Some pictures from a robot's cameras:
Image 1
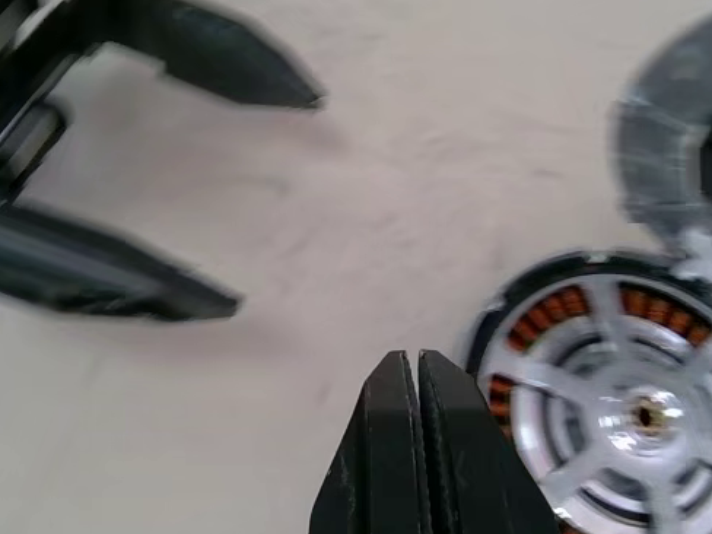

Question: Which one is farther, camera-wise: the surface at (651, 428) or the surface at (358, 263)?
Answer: surface at (358, 263)

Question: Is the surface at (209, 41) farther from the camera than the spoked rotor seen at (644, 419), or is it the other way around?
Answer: surface at (209, 41)

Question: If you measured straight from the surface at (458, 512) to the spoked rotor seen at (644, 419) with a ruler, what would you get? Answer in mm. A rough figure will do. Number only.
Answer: 95

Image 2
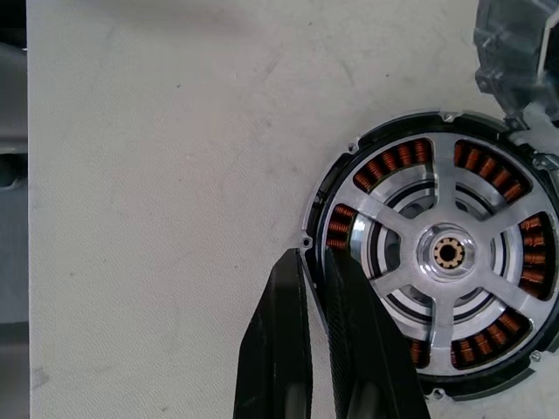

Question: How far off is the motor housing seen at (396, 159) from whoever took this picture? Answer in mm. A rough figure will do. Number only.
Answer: 112

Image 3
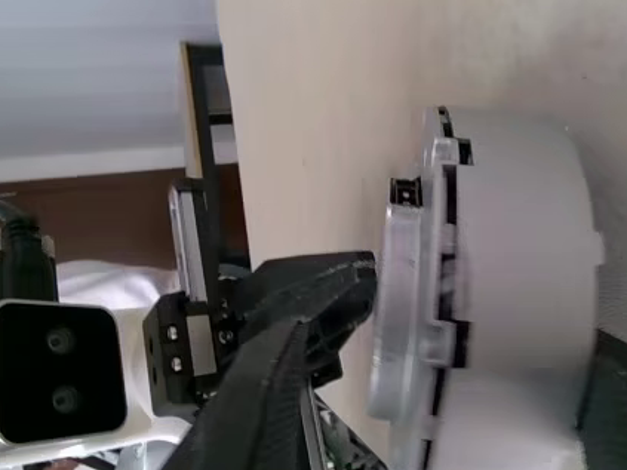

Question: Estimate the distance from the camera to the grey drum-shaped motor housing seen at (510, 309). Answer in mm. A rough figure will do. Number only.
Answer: 84

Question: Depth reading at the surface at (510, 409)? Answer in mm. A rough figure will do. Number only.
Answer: 87

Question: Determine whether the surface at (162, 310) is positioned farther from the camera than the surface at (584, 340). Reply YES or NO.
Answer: YES

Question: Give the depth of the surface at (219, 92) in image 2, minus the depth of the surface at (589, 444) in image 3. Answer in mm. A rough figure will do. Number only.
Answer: 59

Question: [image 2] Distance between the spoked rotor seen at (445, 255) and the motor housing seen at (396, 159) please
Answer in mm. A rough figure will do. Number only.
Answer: 33

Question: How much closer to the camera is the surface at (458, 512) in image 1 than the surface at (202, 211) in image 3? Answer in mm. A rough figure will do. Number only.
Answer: 135

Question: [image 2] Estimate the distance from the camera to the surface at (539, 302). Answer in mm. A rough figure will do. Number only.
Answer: 103

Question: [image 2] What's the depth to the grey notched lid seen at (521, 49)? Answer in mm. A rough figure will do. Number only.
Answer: 82

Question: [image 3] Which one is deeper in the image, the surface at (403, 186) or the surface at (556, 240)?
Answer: surface at (403, 186)

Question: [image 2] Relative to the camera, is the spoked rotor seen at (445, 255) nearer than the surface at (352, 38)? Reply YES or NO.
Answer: YES

